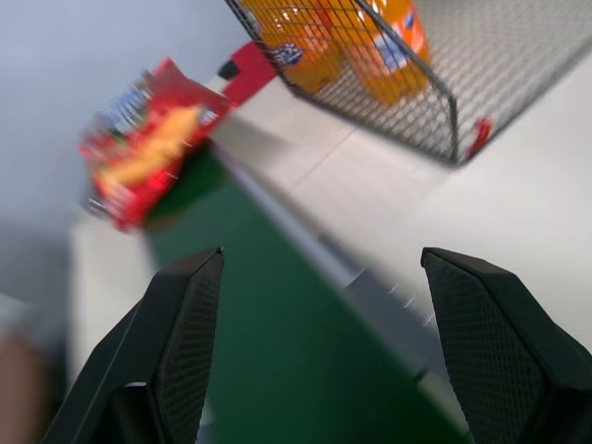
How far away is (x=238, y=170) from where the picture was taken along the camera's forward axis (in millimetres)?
283

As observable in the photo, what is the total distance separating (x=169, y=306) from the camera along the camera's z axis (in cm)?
6.9

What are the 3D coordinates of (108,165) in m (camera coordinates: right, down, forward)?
(-0.160, -0.048, 0.341)

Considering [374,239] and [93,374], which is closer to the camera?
[93,374]

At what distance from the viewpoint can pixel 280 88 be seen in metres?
0.491

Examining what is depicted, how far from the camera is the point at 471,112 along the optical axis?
0.288 m

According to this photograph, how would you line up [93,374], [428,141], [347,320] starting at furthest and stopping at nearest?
[428,141]
[347,320]
[93,374]

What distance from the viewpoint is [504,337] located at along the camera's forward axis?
68 millimetres

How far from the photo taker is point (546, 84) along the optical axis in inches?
10.51

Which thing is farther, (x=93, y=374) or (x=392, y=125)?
(x=392, y=125)

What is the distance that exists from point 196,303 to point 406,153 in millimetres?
255

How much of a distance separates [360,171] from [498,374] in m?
0.258

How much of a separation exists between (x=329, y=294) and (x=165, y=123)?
0.235 meters

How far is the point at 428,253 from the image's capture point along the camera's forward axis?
0.107 meters

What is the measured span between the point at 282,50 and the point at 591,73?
0.830ft

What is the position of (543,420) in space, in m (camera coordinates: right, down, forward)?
(0.037, 0.030, 0.061)

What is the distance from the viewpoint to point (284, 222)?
0.215m

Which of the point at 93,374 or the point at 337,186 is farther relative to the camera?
the point at 337,186

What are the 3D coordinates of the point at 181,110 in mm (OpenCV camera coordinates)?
(-93, -91, 329)

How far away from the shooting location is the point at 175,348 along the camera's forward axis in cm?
6.4

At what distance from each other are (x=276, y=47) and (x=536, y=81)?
229 mm

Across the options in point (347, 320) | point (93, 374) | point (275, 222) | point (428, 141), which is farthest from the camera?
point (428, 141)

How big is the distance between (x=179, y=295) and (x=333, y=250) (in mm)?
122
